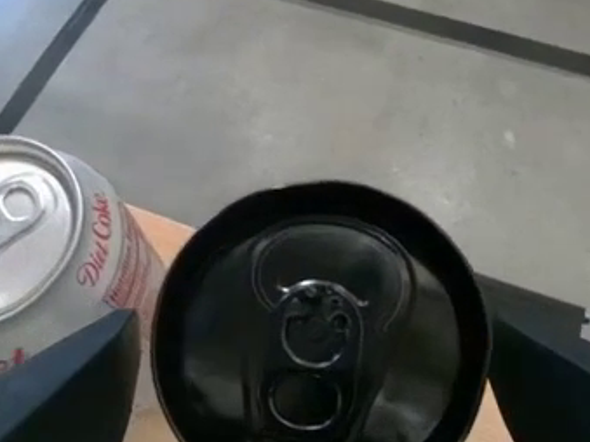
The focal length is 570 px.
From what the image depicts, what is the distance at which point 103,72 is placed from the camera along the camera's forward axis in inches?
64.18

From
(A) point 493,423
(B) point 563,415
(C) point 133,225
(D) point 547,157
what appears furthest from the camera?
(D) point 547,157

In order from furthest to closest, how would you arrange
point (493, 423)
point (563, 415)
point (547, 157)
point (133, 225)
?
point (547, 157) > point (493, 423) > point (133, 225) > point (563, 415)

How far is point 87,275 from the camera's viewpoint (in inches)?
5.47

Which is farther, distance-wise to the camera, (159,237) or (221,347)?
(159,237)

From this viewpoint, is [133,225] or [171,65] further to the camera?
[171,65]

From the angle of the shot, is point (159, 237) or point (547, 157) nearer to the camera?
point (159, 237)

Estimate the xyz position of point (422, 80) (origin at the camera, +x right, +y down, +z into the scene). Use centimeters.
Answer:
(34.2, -37.9, 156.0)

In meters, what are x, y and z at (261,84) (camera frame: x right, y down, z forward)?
(-0.094, -0.378, 1.581)

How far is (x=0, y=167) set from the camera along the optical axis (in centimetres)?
14.7

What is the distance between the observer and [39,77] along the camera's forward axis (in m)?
1.637

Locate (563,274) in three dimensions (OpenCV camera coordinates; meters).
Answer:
(0.604, 0.121, 1.293)

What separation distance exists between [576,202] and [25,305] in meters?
1.449

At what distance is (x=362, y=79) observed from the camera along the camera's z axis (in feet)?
5.161

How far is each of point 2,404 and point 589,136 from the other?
1.610 metres

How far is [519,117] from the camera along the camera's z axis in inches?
58.78

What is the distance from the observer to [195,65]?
162.6 centimetres

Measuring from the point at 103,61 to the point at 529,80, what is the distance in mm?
1196

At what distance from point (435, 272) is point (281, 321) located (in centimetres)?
2.9

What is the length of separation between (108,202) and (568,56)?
1685 millimetres

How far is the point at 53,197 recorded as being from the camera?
0.142m

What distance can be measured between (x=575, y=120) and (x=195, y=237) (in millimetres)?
1583

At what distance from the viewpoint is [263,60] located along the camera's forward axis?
1619 millimetres
